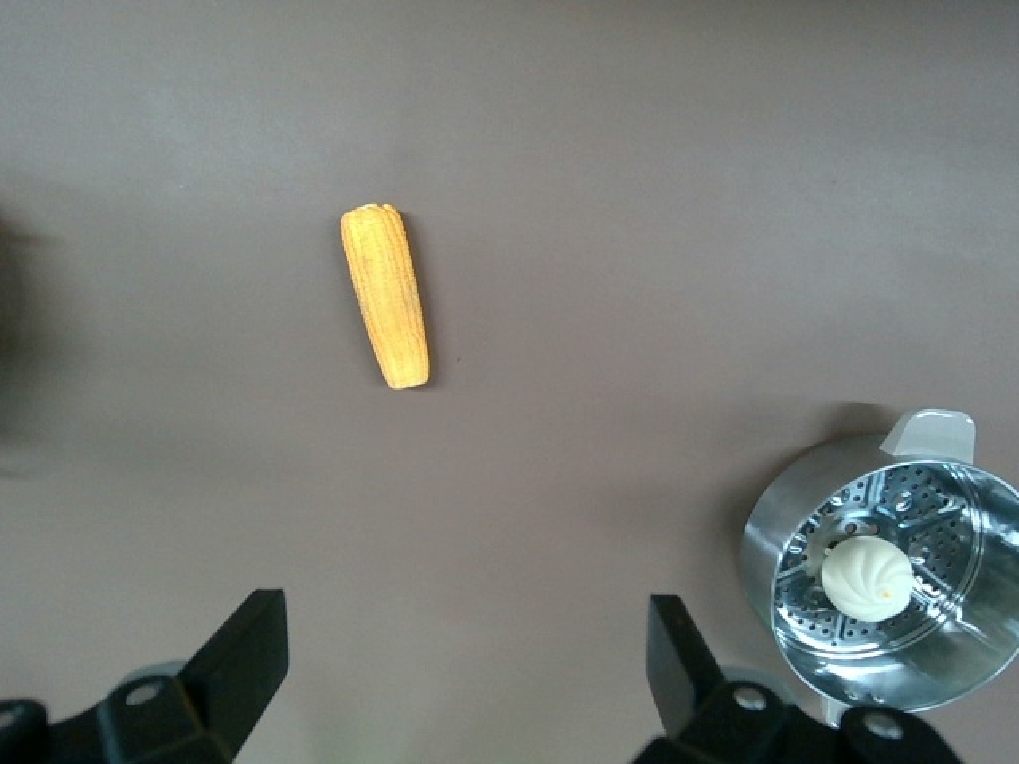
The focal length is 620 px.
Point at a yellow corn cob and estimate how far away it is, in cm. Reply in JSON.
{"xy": [373, 234], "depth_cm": 49.1}
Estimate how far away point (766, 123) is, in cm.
51.4
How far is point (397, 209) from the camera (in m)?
0.51
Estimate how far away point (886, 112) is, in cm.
51.2
